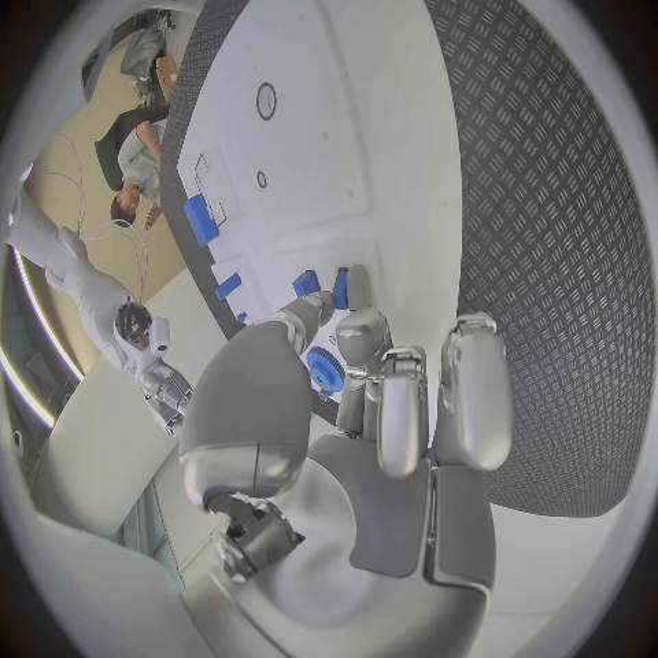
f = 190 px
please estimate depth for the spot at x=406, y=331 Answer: 0.134 m
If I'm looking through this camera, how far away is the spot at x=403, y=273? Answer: 0.111 m
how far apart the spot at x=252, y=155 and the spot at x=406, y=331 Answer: 0.169 m
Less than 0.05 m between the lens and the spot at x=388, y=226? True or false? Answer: false
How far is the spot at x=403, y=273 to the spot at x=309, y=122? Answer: 0.096 m
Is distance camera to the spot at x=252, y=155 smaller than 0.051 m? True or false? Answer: false
